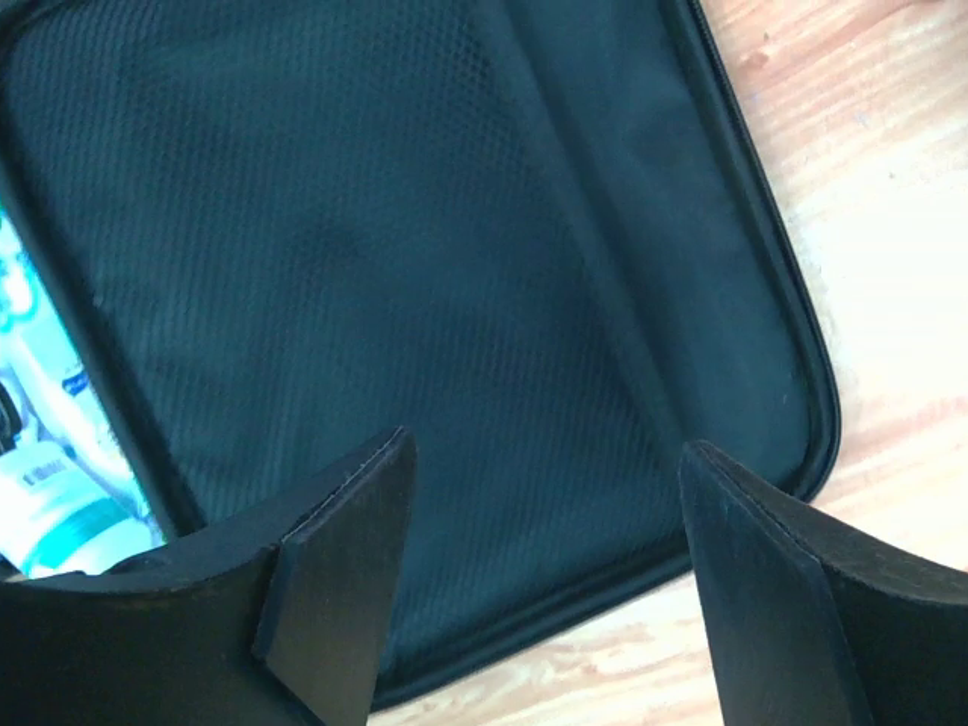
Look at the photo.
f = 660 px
Lining my fingers up with the bag at (397, 215) takes a sideways move of 0.049 m to the left.
Measured along the approach axis, the fingertips are short of the white bottle at (53, 522) by 0.044 m.
Projected onto the approach axis, the distance from the fingertips to the bag at (397, 215) comes to 0.086 m.
To be in line with the white bottle at (53, 522), the fingertips should slide 0.216 m to the left.
